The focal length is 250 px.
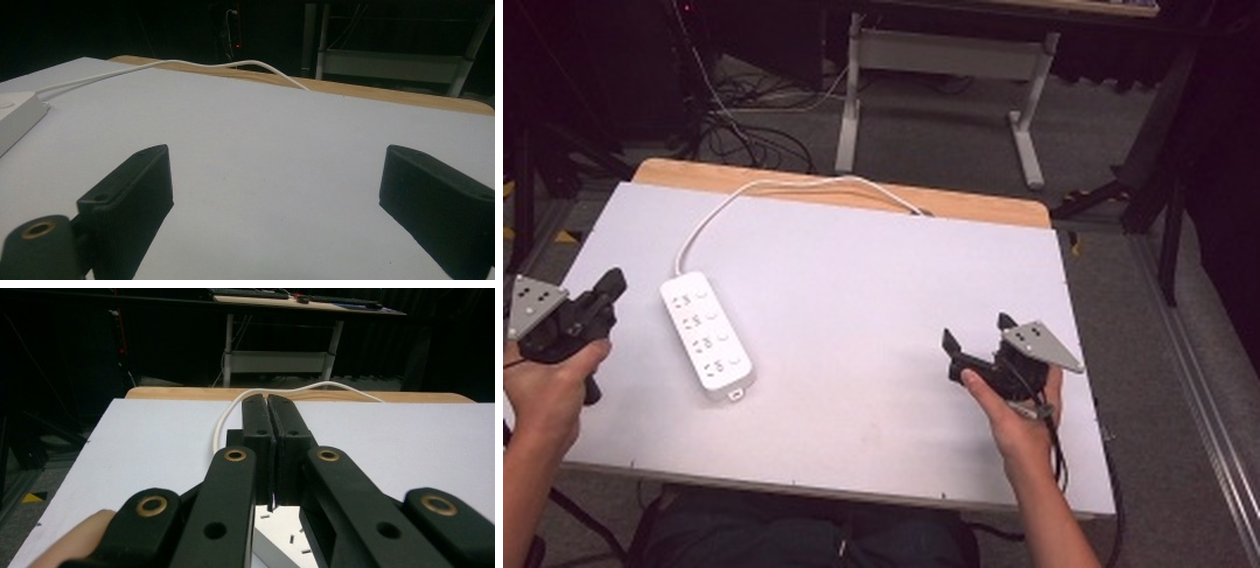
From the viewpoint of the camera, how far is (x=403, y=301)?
2.028 metres

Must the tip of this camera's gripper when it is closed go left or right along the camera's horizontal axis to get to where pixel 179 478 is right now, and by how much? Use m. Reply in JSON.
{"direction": "left", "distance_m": 0.087}

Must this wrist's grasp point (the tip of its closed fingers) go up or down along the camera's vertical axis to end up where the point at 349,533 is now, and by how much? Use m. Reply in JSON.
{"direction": "down", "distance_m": 0.020}

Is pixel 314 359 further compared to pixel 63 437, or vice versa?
pixel 314 359

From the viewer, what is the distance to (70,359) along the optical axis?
1238 millimetres

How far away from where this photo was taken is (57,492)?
10.02 inches

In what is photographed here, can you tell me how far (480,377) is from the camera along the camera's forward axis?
1175mm

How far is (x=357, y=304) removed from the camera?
1.308 meters

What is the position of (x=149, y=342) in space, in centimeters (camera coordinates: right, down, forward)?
(-68.9, -60.7, 178.1)

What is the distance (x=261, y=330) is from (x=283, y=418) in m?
2.147

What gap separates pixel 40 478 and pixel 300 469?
4.806ft

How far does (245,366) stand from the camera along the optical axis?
1847 millimetres

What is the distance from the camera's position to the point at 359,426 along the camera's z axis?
0.431 m

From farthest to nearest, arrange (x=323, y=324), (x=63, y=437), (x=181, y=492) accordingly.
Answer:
(x=323, y=324), (x=63, y=437), (x=181, y=492)

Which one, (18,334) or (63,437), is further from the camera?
(63,437)

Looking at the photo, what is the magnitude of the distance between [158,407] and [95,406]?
119.3cm

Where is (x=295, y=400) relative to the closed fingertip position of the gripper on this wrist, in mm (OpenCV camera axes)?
(87, -57, 398)

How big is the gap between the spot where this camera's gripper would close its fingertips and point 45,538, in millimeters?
226

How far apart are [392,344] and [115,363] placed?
7.412ft

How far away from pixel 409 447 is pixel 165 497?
422mm

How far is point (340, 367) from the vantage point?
2.350 meters

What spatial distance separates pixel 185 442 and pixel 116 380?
1.238 meters

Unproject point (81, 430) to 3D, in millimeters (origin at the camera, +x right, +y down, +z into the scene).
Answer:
(-913, 15, 1381)

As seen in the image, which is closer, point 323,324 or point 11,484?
point 11,484

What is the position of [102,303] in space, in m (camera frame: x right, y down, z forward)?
(-0.506, -0.433, 0.874)

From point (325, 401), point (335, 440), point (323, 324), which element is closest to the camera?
point (335, 440)

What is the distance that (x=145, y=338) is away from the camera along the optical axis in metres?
1.767
